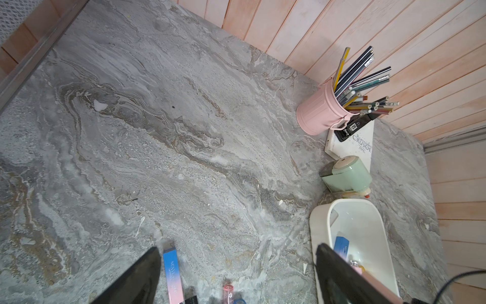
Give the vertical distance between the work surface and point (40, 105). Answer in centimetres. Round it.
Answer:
about 0 centimeters
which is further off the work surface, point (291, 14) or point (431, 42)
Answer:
point (431, 42)
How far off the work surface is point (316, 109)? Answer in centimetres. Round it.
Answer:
about 6 centimeters
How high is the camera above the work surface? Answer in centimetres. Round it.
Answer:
about 32 centimeters
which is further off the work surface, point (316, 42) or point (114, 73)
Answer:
point (316, 42)
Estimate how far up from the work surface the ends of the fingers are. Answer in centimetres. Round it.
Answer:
about 22 centimeters
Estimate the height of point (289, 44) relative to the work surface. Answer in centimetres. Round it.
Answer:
about 4 centimeters
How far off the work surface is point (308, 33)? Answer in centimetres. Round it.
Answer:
about 8 centimeters
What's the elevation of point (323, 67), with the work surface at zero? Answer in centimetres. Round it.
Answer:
about 3 centimeters
